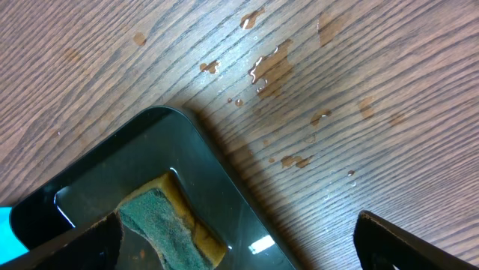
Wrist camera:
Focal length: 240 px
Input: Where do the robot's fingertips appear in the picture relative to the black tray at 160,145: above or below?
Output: Below.
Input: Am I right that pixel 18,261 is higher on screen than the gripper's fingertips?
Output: No.
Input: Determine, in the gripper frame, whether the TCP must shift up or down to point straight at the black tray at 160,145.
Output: Down.
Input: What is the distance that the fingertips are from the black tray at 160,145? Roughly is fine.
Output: Approximately 137 mm.
